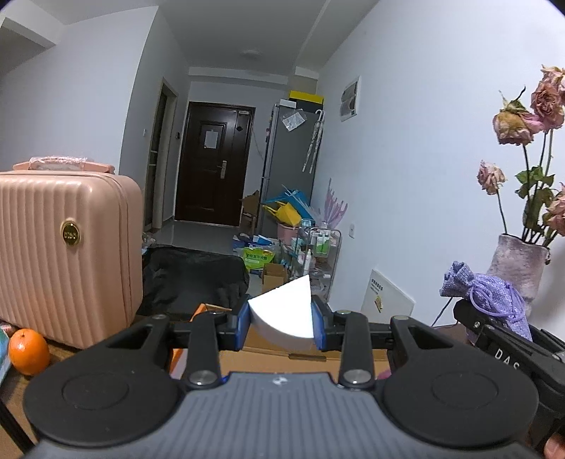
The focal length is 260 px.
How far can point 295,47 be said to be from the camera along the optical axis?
2.751 metres

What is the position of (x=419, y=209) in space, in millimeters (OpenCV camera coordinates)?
(610, -117, 1050)

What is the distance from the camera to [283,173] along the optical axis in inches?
109.97

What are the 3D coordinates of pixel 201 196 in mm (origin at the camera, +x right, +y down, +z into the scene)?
(-1381, -693, 4426)

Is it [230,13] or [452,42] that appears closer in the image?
[452,42]

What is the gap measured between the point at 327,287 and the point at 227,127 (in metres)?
3.376

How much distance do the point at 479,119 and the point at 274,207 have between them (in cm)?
216.8

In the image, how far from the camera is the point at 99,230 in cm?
23.4

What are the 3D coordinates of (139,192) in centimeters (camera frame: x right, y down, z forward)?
(-20.6, -6.2, 34.1)

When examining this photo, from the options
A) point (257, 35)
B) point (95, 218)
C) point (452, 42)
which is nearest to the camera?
point (95, 218)

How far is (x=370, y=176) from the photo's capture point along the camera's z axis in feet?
5.135

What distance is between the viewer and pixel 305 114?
2.665m

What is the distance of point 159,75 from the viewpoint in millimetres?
2473

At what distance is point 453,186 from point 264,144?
390.1 cm

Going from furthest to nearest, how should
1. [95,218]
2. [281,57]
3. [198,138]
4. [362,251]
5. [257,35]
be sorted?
[198,138], [281,57], [257,35], [362,251], [95,218]

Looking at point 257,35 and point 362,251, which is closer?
point 362,251

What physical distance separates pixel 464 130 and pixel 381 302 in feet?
2.948

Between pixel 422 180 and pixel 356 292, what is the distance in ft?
2.654

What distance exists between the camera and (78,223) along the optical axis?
0.220 meters

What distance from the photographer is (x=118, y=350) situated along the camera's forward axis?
63 millimetres

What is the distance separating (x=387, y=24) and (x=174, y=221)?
4.240 meters

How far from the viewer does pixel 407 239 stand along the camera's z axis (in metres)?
1.126

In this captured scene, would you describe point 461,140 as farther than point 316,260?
No
